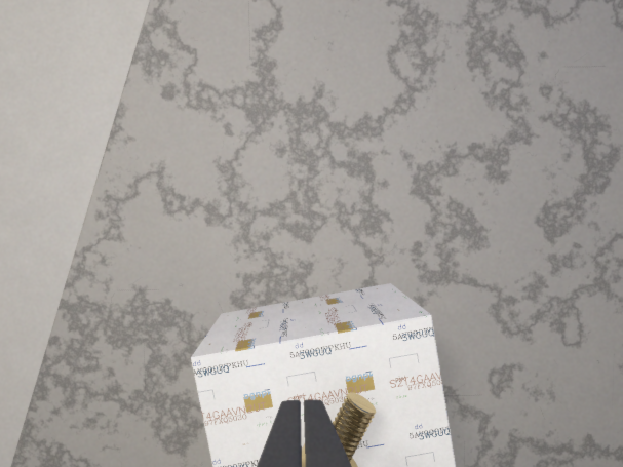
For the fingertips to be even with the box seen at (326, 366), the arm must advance 7.3 cm.
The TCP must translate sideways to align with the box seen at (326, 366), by 1.4 cm to the right.
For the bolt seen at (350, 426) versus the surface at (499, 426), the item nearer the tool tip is the bolt seen at (350, 426).
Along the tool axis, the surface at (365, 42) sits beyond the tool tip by 15.9 cm.
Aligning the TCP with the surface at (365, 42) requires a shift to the right.
